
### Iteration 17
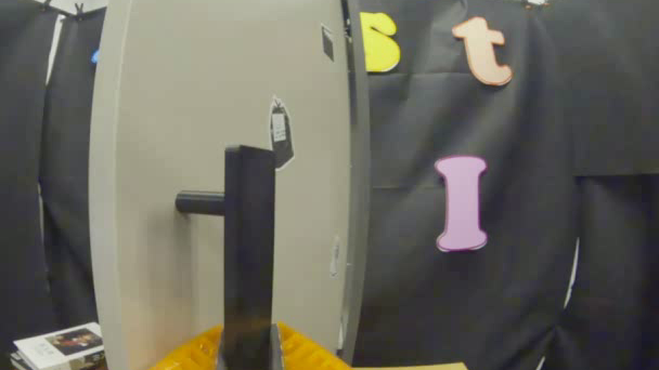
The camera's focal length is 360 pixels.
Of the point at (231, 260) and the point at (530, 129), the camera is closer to the point at (231, 260).
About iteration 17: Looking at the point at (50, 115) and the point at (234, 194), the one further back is the point at (50, 115).
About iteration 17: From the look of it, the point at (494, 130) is 0.947 m from the camera.

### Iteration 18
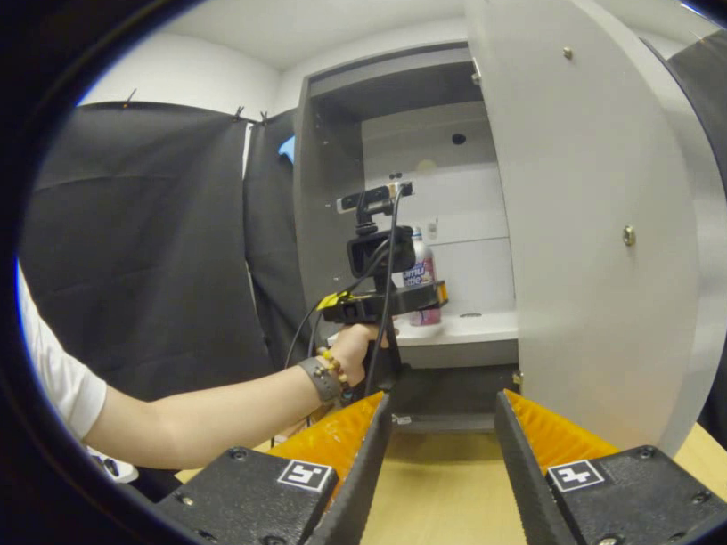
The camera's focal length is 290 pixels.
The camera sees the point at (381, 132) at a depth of 0.721 m.

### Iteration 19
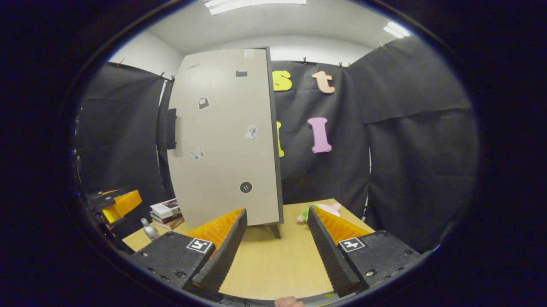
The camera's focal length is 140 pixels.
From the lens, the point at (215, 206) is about 0.406 m away.
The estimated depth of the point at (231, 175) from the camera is 0.411 m.
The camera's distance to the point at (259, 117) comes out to 0.417 m.
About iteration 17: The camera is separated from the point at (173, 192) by 0.128 m.
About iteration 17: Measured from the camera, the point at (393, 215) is 0.962 m away.
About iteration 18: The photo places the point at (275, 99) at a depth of 1.302 m.
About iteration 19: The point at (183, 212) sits 0.393 m from the camera.
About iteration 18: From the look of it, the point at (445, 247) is 0.672 m from the camera.
